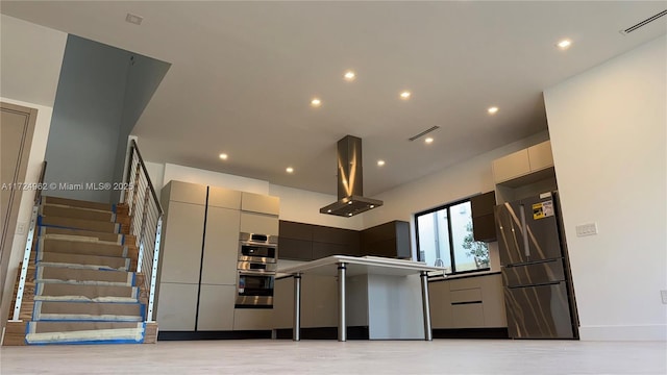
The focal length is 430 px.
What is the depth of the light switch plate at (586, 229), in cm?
409.4
